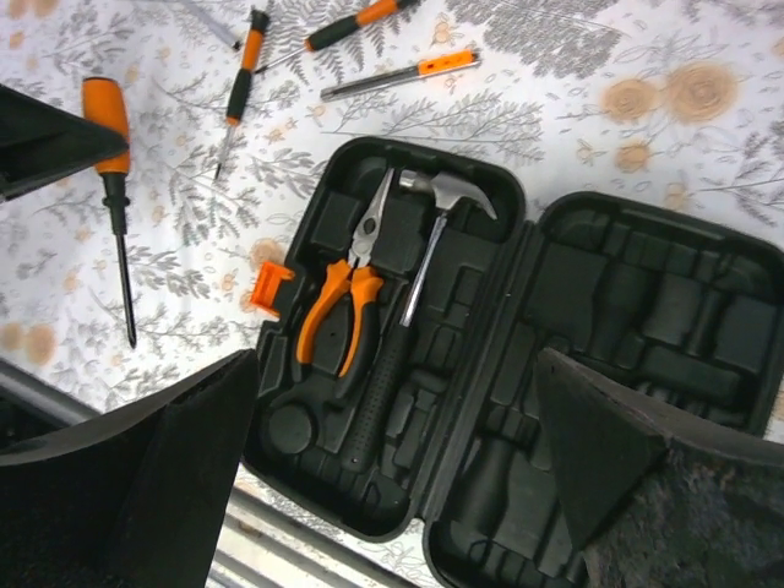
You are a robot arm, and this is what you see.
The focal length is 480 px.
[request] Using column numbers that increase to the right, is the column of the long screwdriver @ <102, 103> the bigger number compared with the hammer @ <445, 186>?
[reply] No
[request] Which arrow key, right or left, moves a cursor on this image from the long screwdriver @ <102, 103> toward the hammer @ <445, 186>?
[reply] Right
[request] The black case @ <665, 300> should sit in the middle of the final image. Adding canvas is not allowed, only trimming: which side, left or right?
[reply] Left
